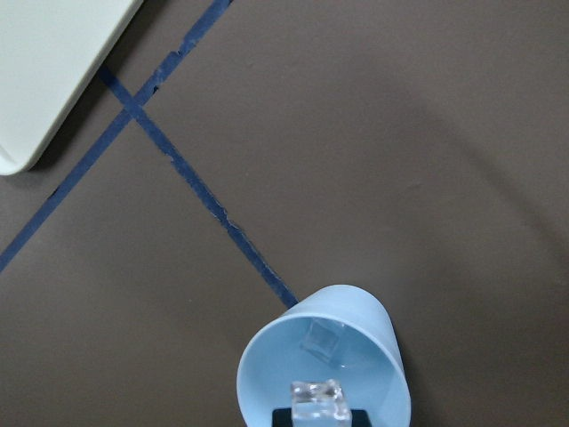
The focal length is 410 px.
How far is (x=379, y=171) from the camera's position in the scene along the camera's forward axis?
242mm

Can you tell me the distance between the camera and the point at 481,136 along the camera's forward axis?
0.738 ft

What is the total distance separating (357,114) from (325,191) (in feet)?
0.16

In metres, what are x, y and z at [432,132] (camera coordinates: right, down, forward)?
(0.083, -0.045, 0.232)

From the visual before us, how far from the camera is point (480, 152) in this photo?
22.6cm

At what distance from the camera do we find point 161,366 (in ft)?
0.98

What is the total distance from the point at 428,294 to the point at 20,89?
32.3 cm

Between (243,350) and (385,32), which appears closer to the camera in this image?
(385,32)

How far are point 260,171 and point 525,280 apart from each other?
0.17 meters

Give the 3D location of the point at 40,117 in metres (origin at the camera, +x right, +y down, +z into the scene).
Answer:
(-0.182, -0.070, 0.305)

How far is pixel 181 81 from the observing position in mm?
271

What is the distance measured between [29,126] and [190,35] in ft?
0.48

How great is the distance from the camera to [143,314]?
300 mm

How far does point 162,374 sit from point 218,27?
24.4 centimetres

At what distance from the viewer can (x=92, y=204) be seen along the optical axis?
0.30 metres

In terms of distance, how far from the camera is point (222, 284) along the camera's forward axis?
27.9 cm

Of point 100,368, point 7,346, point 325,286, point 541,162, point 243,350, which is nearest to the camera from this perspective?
point 541,162

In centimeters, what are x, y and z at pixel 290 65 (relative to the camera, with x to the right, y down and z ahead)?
(0.3, -8.9, 25.0)

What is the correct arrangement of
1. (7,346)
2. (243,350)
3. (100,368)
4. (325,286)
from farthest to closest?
(7,346) → (100,368) → (243,350) → (325,286)

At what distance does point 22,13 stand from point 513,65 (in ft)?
1.09

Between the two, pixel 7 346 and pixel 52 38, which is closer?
pixel 52 38

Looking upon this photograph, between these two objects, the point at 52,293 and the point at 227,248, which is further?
the point at 52,293

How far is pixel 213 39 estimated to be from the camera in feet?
0.86
